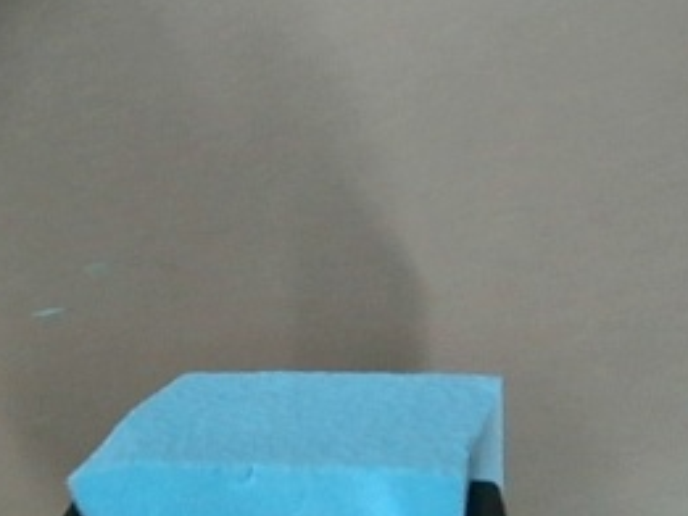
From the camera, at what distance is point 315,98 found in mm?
214

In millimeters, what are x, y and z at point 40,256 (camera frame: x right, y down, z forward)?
(-65, 0, 221)

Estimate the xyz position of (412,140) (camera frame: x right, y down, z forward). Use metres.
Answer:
(0.014, -0.025, 0.214)

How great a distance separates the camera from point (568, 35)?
0.210 metres

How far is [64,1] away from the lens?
0.705ft

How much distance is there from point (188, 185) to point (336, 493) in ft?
0.316

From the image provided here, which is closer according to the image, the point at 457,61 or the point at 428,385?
the point at 428,385

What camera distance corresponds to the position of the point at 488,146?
214mm

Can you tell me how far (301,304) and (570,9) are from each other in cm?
8.4

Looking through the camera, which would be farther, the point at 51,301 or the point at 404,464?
the point at 51,301

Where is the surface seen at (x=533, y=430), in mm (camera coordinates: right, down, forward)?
(40, 36, 219)

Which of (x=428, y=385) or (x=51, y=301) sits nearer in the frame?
(x=428, y=385)

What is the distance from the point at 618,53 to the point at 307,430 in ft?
0.352

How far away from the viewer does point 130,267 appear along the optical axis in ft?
0.722

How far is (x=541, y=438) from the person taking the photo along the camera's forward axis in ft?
0.719

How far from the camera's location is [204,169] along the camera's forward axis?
217 millimetres

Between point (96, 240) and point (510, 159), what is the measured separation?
9.0 centimetres

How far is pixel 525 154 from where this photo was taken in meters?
0.213

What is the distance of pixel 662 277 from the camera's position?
0.703 feet

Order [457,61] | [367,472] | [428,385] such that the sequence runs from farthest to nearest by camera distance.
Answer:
[457,61]
[428,385]
[367,472]

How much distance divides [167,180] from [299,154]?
2.9 centimetres

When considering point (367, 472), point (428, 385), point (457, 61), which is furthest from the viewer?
point (457, 61)

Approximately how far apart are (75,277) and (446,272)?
0.080 meters
